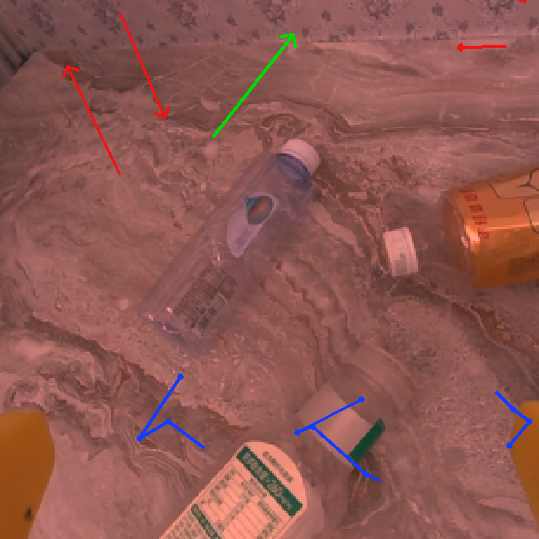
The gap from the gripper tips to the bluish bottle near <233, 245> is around 238 millimetres.
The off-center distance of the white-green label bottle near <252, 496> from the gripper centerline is 12 millimetres left.
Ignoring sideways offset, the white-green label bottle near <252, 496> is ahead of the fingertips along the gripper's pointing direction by 77 millimetres.
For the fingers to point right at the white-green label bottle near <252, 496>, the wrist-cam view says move down.
